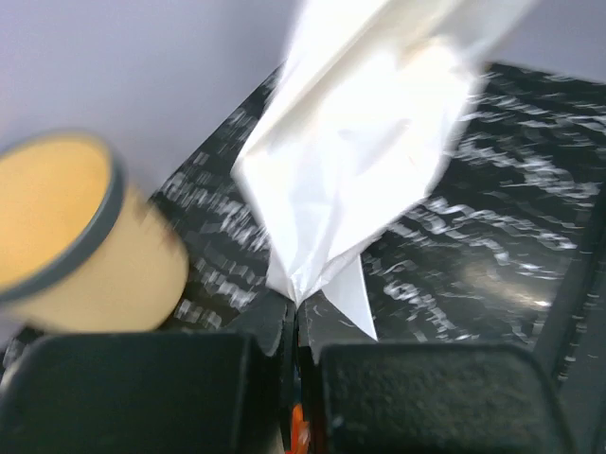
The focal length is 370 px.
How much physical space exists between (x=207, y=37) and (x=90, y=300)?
0.534 meters

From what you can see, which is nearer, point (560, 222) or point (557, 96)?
point (560, 222)

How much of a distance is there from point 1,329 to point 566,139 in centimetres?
102.8

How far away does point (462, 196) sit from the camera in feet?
2.046

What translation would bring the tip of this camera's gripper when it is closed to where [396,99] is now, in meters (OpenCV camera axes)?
(0.043, -0.078, 0.017)

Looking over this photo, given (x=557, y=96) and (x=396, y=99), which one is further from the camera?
(x=557, y=96)

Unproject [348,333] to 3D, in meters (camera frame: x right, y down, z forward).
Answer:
(0.010, 0.023, 0.083)

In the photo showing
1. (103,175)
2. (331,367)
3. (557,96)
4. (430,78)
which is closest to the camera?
(331,367)

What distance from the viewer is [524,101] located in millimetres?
707

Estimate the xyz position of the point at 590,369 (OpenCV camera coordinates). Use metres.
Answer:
(0.358, 0.174, 0.457)

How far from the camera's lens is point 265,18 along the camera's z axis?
2.669 ft

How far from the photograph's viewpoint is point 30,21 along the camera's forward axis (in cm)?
47.6

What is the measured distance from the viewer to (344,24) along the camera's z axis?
151mm

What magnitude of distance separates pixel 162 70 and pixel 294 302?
68.2 centimetres

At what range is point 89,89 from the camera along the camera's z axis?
570mm

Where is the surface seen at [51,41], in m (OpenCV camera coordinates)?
(-0.348, -0.261, 0.503)

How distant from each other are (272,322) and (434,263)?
525mm

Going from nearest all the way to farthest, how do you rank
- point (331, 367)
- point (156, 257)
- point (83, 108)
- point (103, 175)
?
point (331, 367) → point (103, 175) → point (156, 257) → point (83, 108)

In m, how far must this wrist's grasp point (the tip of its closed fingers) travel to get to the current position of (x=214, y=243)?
0.543

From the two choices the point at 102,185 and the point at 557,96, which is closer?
the point at 102,185

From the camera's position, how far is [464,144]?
681 mm

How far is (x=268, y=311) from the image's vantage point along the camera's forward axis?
0.319 feet

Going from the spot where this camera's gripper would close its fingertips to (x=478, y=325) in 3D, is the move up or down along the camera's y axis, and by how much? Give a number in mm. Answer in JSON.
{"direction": "down", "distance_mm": 114}

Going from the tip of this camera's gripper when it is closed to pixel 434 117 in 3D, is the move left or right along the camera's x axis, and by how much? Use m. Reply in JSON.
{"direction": "right", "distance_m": 0.061}

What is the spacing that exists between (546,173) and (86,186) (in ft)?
2.369

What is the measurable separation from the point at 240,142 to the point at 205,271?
0.307 m

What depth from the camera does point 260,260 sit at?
63.0 cm
